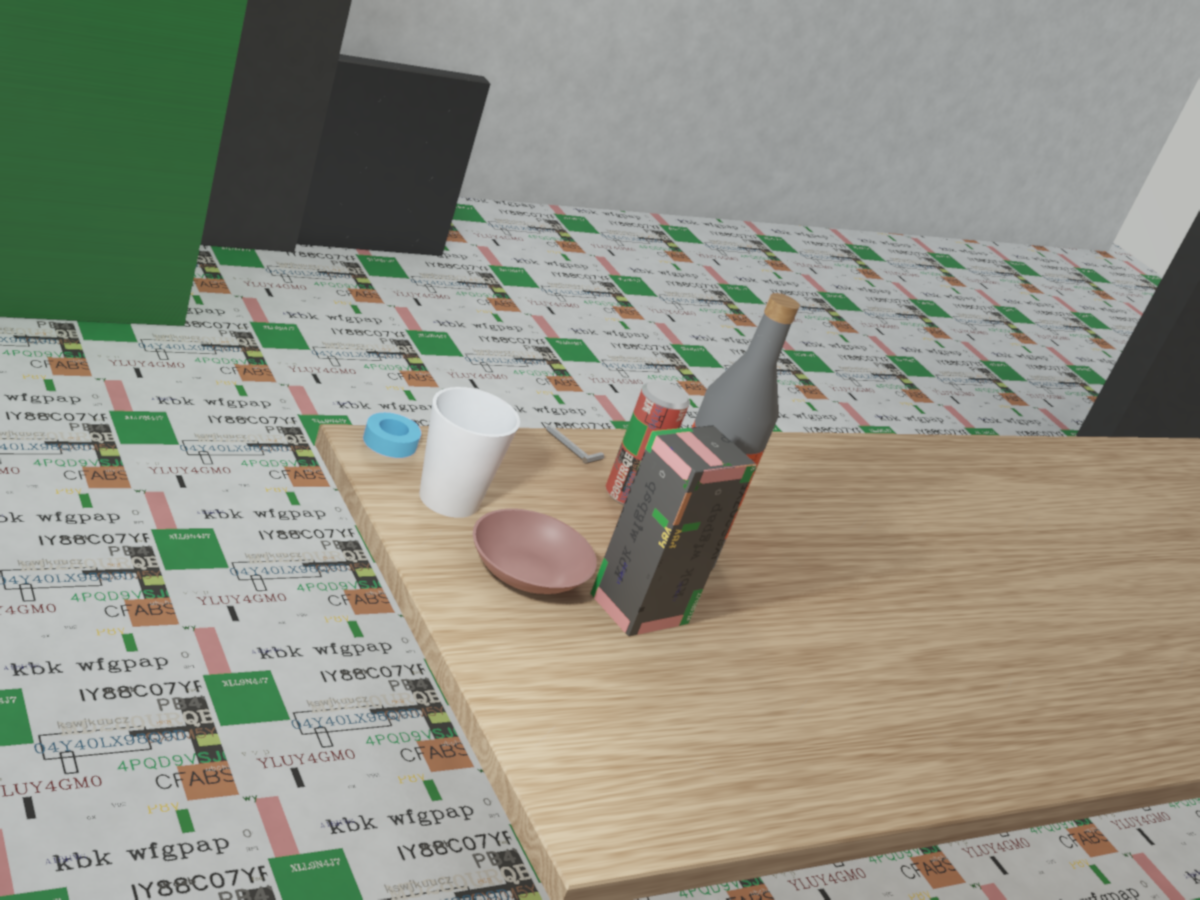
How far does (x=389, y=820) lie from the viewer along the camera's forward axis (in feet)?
7.55

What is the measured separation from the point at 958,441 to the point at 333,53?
2170 mm

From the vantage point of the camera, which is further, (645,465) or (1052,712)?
(1052,712)

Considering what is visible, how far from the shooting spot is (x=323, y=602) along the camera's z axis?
269.9cm

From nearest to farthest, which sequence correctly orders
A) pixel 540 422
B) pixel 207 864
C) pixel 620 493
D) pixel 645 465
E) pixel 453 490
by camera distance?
pixel 645 465 < pixel 453 490 < pixel 620 493 < pixel 207 864 < pixel 540 422

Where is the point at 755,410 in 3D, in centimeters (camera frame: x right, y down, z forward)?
(15.0, -3.8, 143.3)

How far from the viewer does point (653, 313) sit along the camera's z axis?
4255mm

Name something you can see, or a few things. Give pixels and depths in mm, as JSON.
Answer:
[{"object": "bowl", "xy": [533, 551], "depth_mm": 1463}]

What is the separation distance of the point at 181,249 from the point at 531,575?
82.59 inches

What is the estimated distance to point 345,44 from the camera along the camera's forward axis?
4.08 m

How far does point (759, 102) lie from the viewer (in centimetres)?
489.6

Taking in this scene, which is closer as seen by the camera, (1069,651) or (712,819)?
(712,819)

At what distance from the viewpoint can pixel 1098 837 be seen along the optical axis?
9.248ft

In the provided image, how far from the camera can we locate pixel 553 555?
57.61 inches

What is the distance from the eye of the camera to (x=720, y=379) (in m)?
1.45

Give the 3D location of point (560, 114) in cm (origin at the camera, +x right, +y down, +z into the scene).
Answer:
(-12.1, -102.6, 454.8)

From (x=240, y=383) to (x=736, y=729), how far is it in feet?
7.07

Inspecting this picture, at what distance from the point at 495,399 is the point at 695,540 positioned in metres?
0.26
